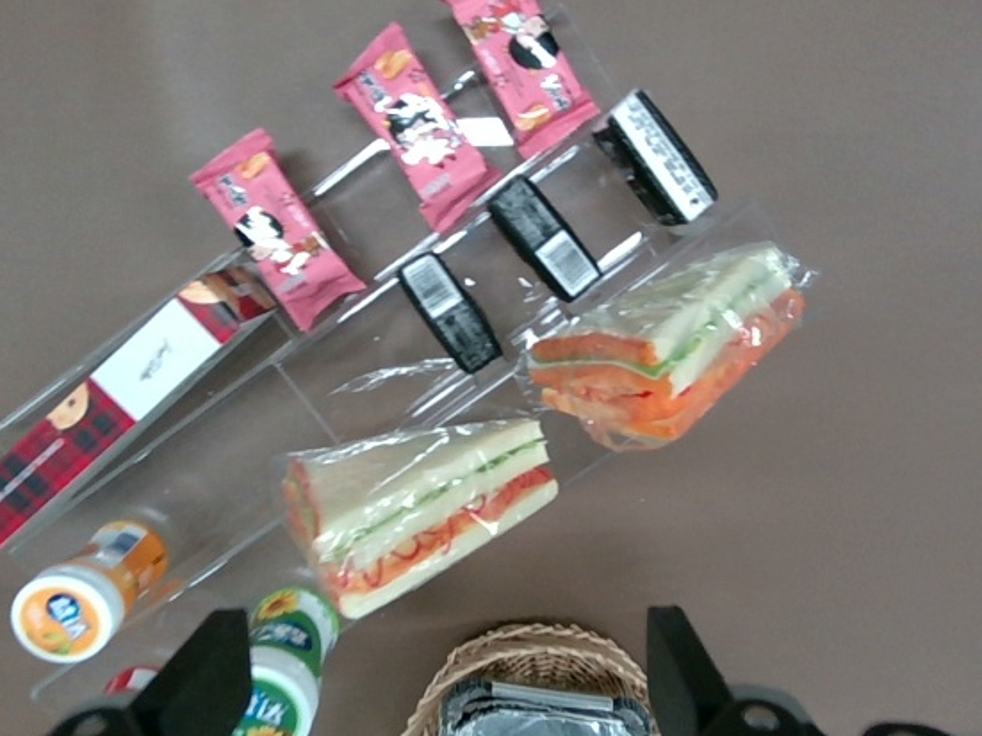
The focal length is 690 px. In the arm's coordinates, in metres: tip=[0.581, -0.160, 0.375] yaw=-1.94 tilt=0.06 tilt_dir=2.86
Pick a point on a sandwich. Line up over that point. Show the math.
Sandwich: pixel (389, 510)
Where the gripper would land: (484, 354)
Error right in the image ≈ -0.040 m
Error up in the image ≈ -0.034 m
Image right, in the arm's axes = (cos(yaw), sin(yaw)) = (cos(-1.94), sin(-1.94)) = (-0.361, -0.933)
Image up, in the arm's axes = (-sin(yaw), cos(yaw)) = (0.933, -0.361)
Move = error right × image right + error up × image up = -0.040 × (-0.361, -0.933) + (-0.034) × (0.933, -0.361) = (-0.017, 0.050) m
Target = tip + move = (0.581, -0.160) + (-0.017, 0.050) = (0.564, -0.110) m
Length of the move = √((-0.017)² + 0.050²) = 0.053 m
Lined up already (within 0.02 m)? 0.053 ≥ 0.02, so no
